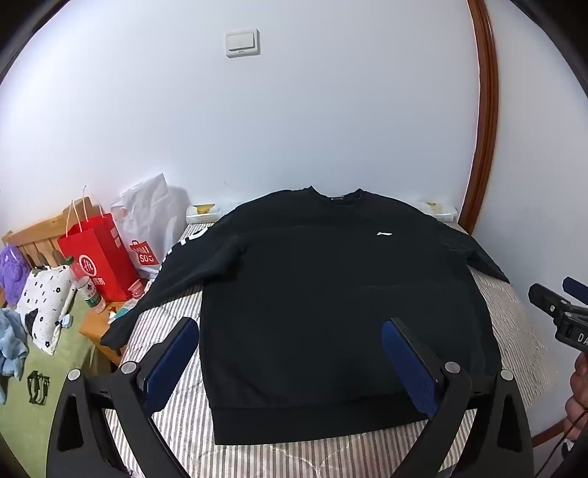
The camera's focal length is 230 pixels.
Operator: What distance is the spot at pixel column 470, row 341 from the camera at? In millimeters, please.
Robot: Estimated at 264 millimeters.
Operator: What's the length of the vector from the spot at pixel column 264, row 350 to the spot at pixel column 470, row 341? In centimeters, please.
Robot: Around 32.9 centimeters, point to point.
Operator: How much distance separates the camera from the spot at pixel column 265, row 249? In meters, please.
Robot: Looks like 0.472 meters.
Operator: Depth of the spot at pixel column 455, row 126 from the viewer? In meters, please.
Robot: Somewhere near 0.503 meters.
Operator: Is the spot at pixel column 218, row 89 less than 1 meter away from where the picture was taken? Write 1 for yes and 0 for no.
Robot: 1
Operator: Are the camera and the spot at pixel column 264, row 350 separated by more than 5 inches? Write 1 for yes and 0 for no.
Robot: 1
